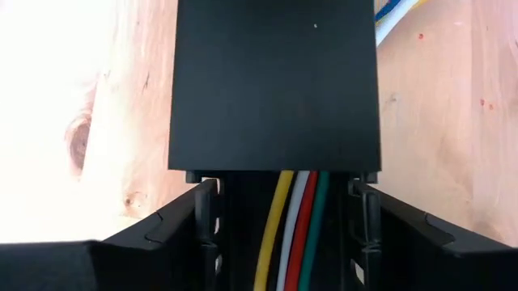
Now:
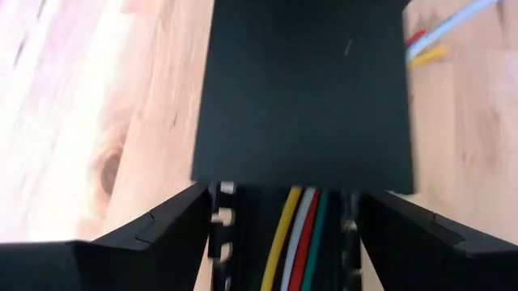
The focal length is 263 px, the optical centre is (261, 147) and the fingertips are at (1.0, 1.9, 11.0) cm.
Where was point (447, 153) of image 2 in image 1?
[462, 99]
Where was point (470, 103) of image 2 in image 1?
[491, 40]
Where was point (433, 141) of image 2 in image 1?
[445, 87]
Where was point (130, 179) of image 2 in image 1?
[102, 149]
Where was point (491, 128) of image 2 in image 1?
[515, 67]
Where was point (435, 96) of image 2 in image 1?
[449, 34]
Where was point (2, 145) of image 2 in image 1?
out of view
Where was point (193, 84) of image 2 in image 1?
[165, 38]
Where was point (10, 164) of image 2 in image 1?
out of view
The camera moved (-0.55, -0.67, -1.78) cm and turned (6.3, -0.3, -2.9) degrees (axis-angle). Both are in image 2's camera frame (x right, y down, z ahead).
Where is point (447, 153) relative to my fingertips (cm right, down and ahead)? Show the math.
Match in image 1: (462, 99)
Lens distortion: small
Without the rotation = (462, 99) rotated by (-6.3, 0.3, 2.9) degrees = (463, 138)
Shift in x = 463 - 447 = 16 px
Pixels from centre = 463 - 261 = 202 px
Depth = (focal length * move right - pixels from centre * move ahead) / shift = (263 * (-0.55) - 202 * (-1.78)) / 16 = (-144.65 - (-359.56)) / 16 = 214.91 / 16 = 13.4 cm
Right of the camera: about 9.7 cm
Down from the camera: about 0.3 cm
Offset = (right, down, depth) - fingertips = (9.7, 0.3, 13.4) - (1.0, 1.9, 11.0) = (8.7, -1.6, 2.4) cm
Is that point where the fingertips would close? no
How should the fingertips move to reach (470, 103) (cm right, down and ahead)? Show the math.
Match in image 1: (491, 40)
Lens distortion: small
Without the rotation = (491, 40) rotated by (-6.3, 0.3, 2.9) degrees = (490, 83)
Shift in x = 490 - 470 = 20 px
Pixels from centre = 490 - 261 = 229 px
Depth = (focal length * move right - pixels from centre * move ahead) / shift = (263 * (-0.55) - 229 * (-1.78)) / 20 = (-144.65 - (-407.62)) / 20 = 262.97 / 20 = 13.1 cm
Right of the camera: about 10.6 cm
Down from the camera: about -2.2 cm
Offset = (right, down, depth) - fingertips = (10.6, -2.2, 13.1) - (1.0, 1.9, 11.0) = (9.6, -4.1, 2.1) cm
Is that point where the fingertips would close? no
